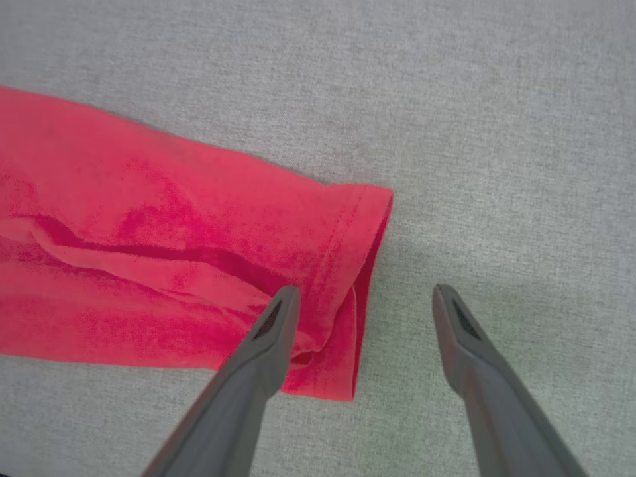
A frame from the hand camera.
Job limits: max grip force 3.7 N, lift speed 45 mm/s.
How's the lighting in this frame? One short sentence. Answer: The lighting is soft and fairly even, with no harsh glare.
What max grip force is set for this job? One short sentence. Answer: The max grip force is set to 3.7 N.
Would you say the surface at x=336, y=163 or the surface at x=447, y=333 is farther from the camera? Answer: the surface at x=336, y=163
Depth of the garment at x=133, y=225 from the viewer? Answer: around 15.9cm
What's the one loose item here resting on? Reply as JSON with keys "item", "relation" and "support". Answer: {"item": "red folded cloth", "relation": "on", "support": "grey woven-looking surface"}
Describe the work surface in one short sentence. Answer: It's a plain grey surface with a woven, fabric-like texture.
